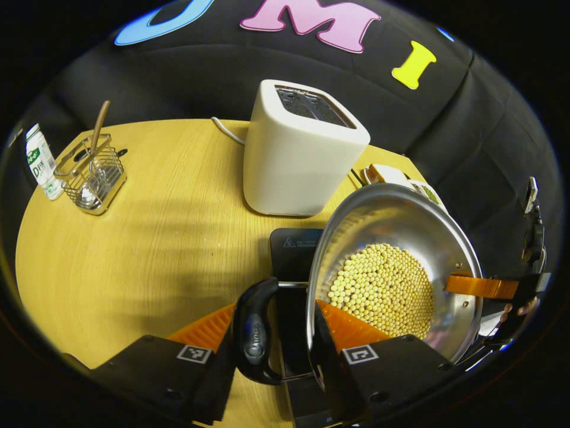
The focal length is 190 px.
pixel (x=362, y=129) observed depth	190 millimeters
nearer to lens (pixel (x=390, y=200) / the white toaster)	the white toaster
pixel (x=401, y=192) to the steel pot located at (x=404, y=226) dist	63 millimeters
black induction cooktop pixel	(x=295, y=249)
